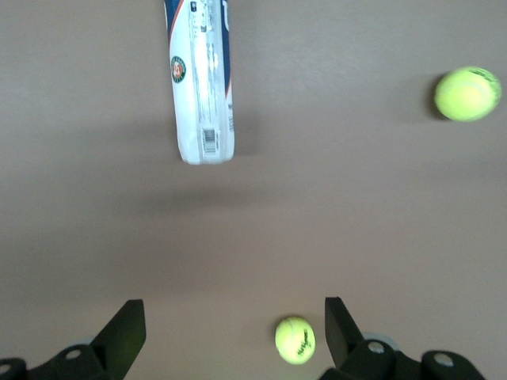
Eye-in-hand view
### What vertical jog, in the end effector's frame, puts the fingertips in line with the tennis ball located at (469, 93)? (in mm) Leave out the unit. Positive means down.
-155

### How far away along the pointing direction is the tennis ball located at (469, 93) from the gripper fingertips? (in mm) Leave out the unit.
224

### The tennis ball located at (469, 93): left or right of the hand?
right

